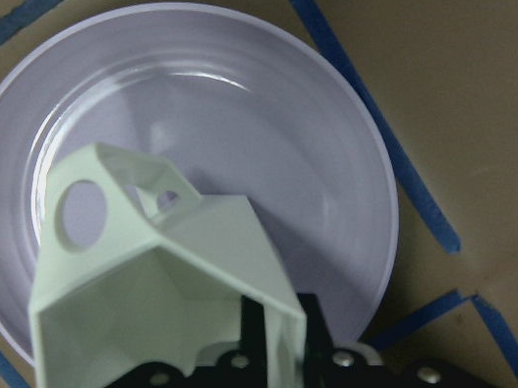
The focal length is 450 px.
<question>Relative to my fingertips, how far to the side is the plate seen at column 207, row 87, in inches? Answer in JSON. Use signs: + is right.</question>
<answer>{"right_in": -1.3}</answer>
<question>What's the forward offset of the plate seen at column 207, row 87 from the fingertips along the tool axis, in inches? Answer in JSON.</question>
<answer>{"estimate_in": 2.6}</answer>
